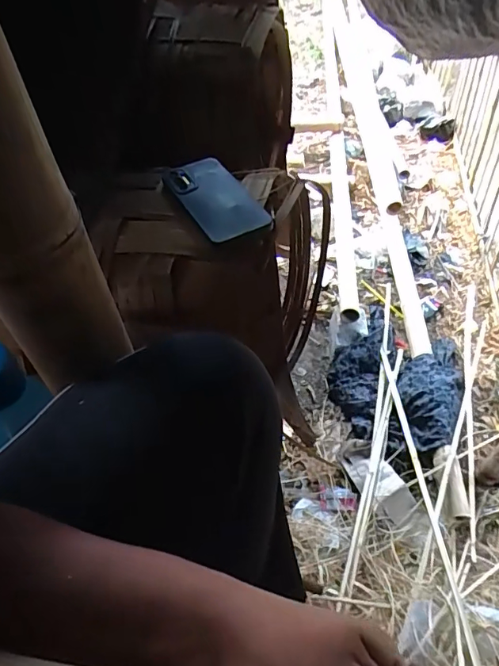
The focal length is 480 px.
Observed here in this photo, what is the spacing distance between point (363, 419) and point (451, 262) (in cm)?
79.3

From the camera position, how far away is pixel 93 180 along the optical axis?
0.596 m

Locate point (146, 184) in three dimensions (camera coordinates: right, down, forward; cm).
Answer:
(-12.7, -18.2, 58.7)

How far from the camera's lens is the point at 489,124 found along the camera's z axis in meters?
1.853

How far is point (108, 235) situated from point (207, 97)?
0.384 metres

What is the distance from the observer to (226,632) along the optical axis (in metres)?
0.243

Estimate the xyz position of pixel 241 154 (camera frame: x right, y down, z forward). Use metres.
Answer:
(-0.017, -0.366, 0.980)

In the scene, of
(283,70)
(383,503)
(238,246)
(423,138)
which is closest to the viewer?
(238,246)

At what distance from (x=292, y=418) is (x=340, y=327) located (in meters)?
0.820

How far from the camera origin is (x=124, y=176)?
61.2 cm

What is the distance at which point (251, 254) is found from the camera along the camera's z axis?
51.6cm

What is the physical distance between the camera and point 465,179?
206.8 cm

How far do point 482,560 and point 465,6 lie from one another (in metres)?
1.111

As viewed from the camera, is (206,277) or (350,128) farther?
(350,128)

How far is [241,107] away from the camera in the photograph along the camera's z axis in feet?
2.661

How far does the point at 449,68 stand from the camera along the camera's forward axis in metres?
2.299

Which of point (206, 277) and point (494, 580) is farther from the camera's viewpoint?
point (494, 580)

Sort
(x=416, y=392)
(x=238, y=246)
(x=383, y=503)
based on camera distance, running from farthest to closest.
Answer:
1. (x=416, y=392)
2. (x=383, y=503)
3. (x=238, y=246)

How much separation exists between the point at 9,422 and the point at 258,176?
1.276 feet

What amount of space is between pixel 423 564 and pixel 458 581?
0.074 metres

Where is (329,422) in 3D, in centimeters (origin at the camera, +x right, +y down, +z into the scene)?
(22.4, 25.1, 134.5)

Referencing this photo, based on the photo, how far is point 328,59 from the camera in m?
2.505

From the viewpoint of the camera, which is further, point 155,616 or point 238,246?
point 238,246
